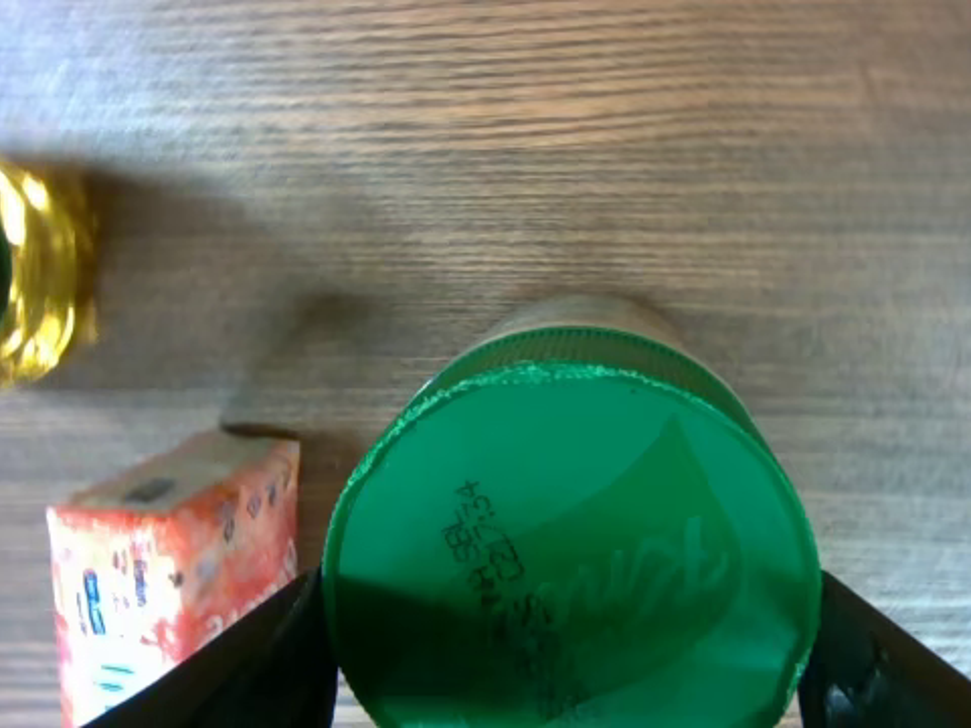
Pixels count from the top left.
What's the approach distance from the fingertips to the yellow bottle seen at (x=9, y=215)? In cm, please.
7.2 centimetres
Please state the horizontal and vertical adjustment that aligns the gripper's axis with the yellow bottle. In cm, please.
left 12.6 centimetres, up 4.1 centimetres
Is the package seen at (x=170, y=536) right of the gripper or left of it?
left
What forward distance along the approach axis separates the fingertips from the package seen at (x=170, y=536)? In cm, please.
2.5 centimetres
